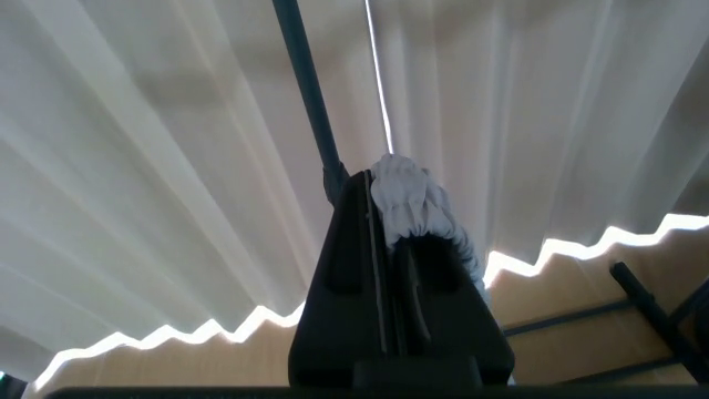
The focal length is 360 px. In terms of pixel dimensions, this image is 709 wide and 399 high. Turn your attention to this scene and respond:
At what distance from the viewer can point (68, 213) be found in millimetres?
756

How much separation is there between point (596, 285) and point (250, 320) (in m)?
1.080

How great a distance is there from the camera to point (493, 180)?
849 millimetres

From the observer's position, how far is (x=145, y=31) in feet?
1.746

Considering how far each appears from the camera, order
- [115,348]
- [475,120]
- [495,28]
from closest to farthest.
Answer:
1. [495,28]
2. [475,120]
3. [115,348]

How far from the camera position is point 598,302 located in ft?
3.433

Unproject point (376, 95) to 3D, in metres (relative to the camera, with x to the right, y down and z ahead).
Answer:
(0.046, -0.174, 0.649)

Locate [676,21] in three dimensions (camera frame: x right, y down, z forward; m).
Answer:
(0.570, -0.299, 0.641)

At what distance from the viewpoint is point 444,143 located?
775mm

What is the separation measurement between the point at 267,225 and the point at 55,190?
0.416 meters

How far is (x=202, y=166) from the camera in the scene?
70.6 centimetres

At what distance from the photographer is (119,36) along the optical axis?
20.53 inches

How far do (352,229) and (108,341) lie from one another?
1470mm

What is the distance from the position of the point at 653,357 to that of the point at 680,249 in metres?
0.366

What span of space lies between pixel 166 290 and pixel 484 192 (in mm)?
880

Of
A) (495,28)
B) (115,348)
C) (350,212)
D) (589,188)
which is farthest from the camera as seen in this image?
(115,348)

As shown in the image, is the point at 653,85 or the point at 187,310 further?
the point at 187,310

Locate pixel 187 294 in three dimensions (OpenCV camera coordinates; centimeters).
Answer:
(-46.1, 28.5, 103.5)

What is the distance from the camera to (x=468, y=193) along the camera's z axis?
0.871m

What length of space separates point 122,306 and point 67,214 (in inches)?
16.18

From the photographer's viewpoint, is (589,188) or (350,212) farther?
(589,188)

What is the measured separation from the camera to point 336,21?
56.0 cm

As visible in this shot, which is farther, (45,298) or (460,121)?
(45,298)
